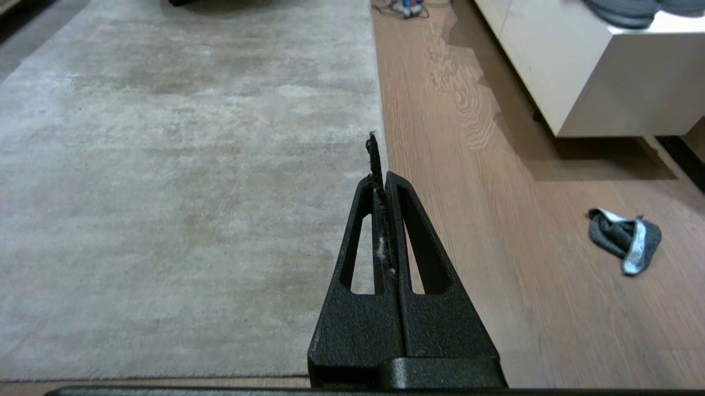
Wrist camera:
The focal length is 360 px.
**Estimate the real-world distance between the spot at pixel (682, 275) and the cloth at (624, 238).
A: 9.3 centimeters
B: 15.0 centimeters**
B: 15.0 centimeters

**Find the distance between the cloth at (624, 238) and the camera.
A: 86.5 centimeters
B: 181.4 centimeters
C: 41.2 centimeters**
A: 86.5 centimeters

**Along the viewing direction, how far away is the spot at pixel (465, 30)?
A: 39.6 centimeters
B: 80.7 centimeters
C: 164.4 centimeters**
C: 164.4 centimeters

